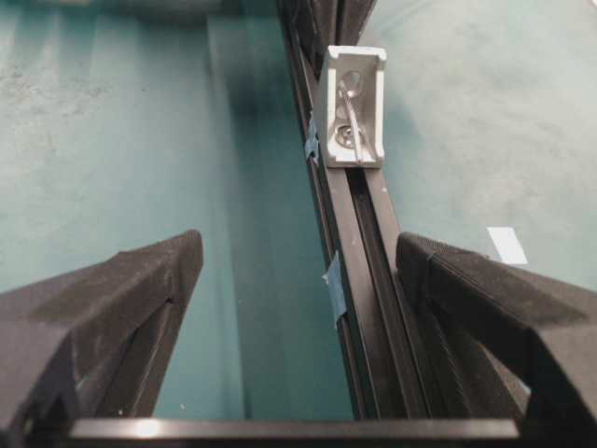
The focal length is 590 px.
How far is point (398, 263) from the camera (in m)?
0.168
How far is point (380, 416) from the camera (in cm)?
14.0
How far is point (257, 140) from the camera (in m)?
0.248
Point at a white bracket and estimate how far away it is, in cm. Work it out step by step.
Location: (349, 100)
Opposite edges: (348, 166), (350, 46)
Apparent size = sqrt((350 - 348)^2 + (166 - 46)^2) = 120 px
True size ≈ 3.7 cm
Depth = focal length * true size / apparent size = 590 * 3.7 / 120 = 18.2 cm
